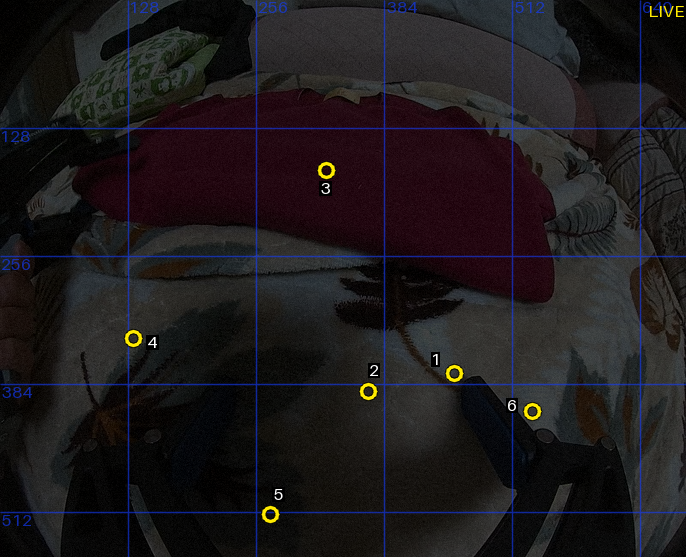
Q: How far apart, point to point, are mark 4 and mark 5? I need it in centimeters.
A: 10.8 centimetres
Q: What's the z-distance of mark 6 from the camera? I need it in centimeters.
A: 9.2 centimetres
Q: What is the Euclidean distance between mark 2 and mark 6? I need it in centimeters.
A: 7.8 centimetres
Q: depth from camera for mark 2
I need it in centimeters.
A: 10.2 centimetres
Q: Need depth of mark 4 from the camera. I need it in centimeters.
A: 10.5 centimetres
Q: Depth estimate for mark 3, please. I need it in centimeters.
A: 15.6 centimetres
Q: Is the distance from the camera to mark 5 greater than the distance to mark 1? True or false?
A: false
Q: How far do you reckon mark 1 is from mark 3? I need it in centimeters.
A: 14.0 centimetres
